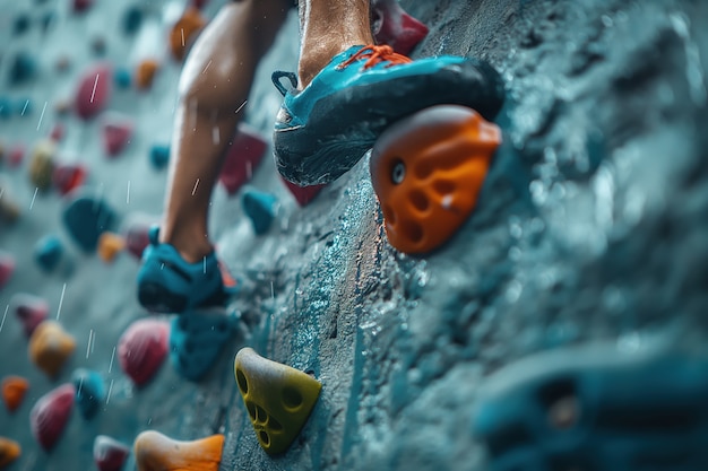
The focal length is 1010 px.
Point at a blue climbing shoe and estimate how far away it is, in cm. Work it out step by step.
Position in the image: (368, 106)
Edge pixels: (273, 140), (490, 66)
Apparent size = sqrt((490 - 273)^2 + (140 - 66)^2) = 229 px
Physical size: about 24.4 cm
Distance from the camera = focal length * physical size / apparent size = 1010 * 24.4 / 229 = 107.6 cm
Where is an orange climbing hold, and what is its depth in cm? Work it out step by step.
Position in the image: (431, 174)
Edge pixels: (395, 247), (464, 107)
Apparent size = sqrt((464 - 395)^2 + (247 - 107)^2) = 156 px
Physical size: about 15.6 cm
Distance from the camera = focal length * physical size / apparent size = 1010 * 15.6 / 156 = 101.0 cm
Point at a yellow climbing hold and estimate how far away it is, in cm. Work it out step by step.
Position in the image: (275, 399)
Edge pixels: (250, 348), (293, 439)
Apparent size = sqrt((293 - 250)^2 + (439 - 348)^2) = 101 px
Physical size: about 11.9 cm
Distance from the camera = focal length * physical size / apparent size = 1010 * 11.9 / 101 = 119.0 cm
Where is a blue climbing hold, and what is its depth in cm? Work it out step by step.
Position in the image: (199, 340)
Edge pixels: (177, 371), (222, 311)
Apparent size = sqrt((222 - 177)^2 + (371 - 311)^2) = 75 px
Physical size: about 11.6 cm
Distance from the camera = focal length * physical size / apparent size = 1010 * 11.6 / 75 = 156.2 cm
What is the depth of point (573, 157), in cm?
93.3
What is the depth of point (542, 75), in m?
1.01
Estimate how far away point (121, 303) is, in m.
2.06
